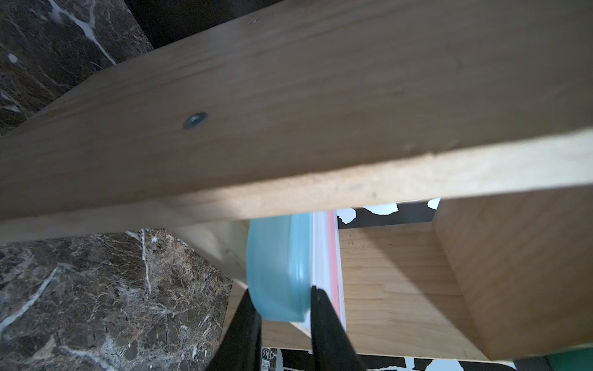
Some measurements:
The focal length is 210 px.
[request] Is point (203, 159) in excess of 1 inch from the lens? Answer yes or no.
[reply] yes
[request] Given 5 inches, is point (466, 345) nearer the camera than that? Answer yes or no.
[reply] no
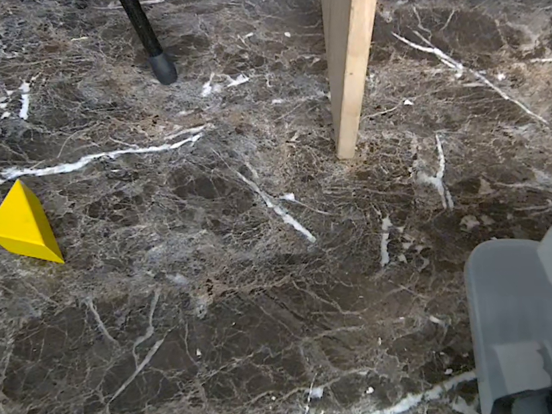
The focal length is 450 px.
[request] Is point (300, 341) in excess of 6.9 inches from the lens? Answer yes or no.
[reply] yes
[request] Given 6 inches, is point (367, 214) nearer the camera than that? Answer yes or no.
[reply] no
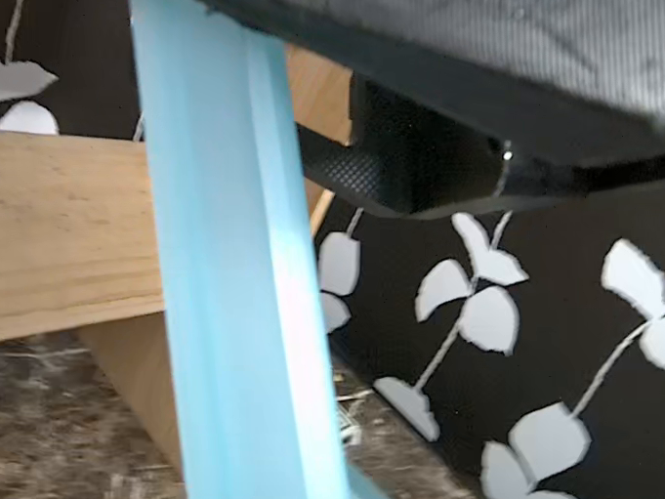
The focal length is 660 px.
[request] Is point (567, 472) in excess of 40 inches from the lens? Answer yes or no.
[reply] no
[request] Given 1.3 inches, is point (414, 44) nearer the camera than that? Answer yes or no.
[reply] no
